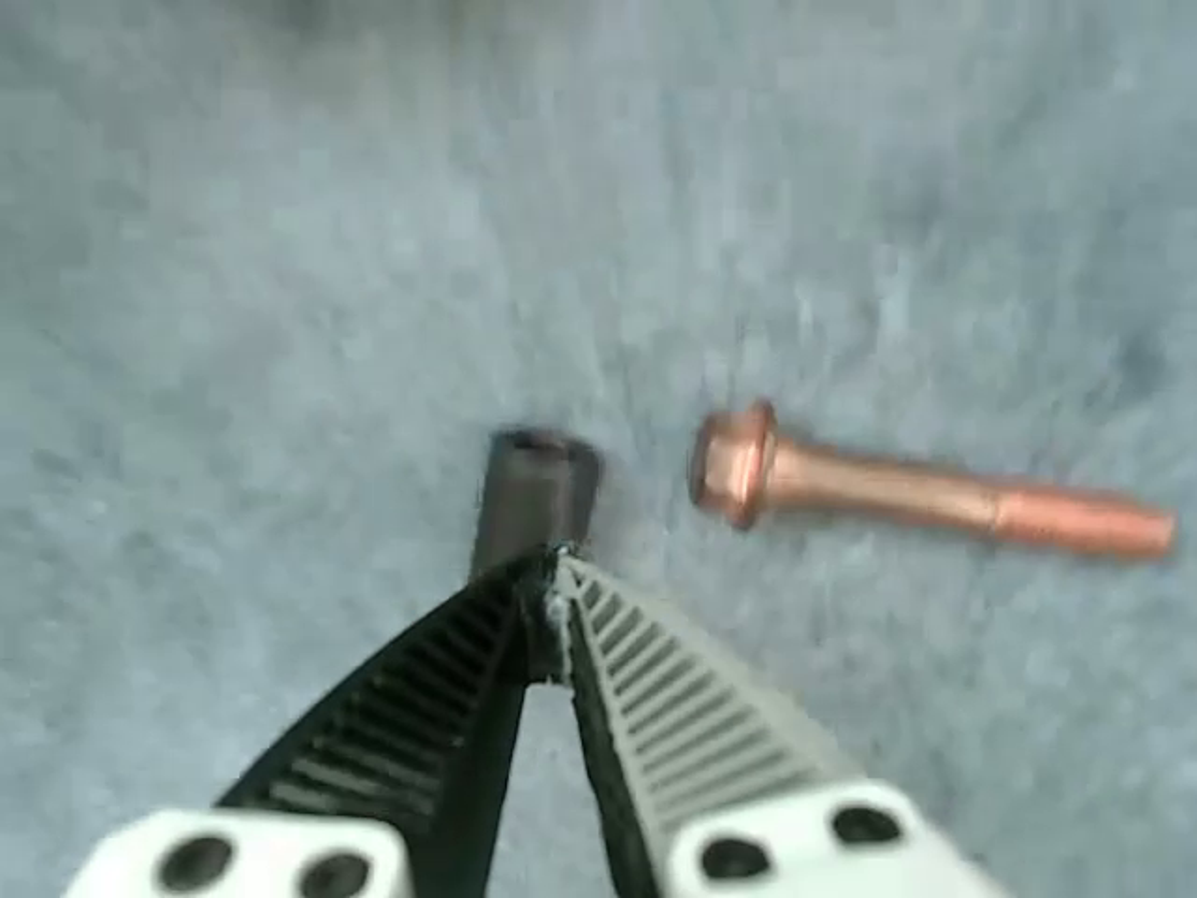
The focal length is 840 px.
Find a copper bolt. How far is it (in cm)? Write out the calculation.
Position in the image: (917, 498)
Edge pixels: (695, 460), (1092, 492)
Apparent size = sqrt((1092 - 695)^2 + (492 - 460)^2) = 398 px
True size ≈ 6.3 cm
Distance from the camera = focal length * true size / apparent size = 840 * 6.3 / 398 = 13.3 cm
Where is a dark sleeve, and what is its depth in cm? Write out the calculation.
Position in the image: (541, 491)
Edge pixels: (482, 500), (590, 520)
Apparent size = sqrt((590 - 482)^2 + (520 - 500)^2) = 110 px
True size ≈ 1.8 cm
Distance from the camera = focal length * true size / apparent size = 840 * 1.8 / 110 = 13.7 cm
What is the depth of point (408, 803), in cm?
8.3
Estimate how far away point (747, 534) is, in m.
0.143
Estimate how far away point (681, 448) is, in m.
0.139
